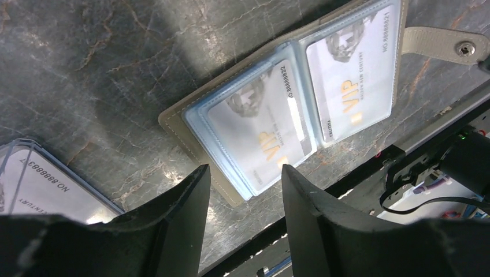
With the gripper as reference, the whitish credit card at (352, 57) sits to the right.
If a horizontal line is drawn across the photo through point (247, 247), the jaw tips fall above it.
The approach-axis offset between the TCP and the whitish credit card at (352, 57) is 0.053 m.
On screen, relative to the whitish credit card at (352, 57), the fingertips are lower.
